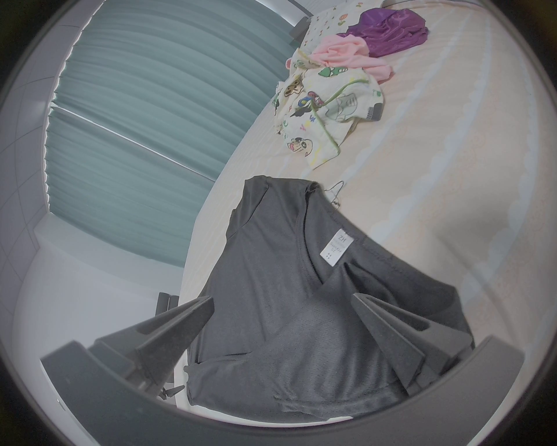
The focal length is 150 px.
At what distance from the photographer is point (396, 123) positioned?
12.5cm

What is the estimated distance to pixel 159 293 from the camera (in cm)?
165.0

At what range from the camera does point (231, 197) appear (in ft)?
1.711

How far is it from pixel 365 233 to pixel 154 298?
2584mm

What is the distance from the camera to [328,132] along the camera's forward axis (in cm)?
18.1

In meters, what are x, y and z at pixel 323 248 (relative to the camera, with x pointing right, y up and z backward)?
(0.045, -0.026, -0.147)

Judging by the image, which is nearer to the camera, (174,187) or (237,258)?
(237,258)

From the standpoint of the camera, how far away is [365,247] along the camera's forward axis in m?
0.115

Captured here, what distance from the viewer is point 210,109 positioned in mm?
1073

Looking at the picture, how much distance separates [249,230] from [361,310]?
9.75 inches

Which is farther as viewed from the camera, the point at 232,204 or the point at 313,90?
the point at 232,204

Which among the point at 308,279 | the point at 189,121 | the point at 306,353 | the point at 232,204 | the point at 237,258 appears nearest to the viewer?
the point at 306,353

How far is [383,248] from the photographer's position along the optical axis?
0.105 m

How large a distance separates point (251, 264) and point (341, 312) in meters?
0.170

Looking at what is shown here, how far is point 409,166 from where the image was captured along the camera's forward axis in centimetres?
10.6

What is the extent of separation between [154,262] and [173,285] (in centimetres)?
45.8

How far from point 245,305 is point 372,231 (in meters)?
0.197

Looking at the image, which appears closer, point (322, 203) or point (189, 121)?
point (322, 203)

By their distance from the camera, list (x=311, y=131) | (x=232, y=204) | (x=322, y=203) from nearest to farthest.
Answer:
1. (x=322, y=203)
2. (x=311, y=131)
3. (x=232, y=204)

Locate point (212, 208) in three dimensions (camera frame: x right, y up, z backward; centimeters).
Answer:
(-34.9, 7.6, -75.9)

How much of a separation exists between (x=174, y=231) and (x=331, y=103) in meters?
2.164

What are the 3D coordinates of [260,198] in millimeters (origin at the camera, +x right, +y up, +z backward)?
(-37, 50, -300)

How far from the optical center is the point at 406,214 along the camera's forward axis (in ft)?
0.324
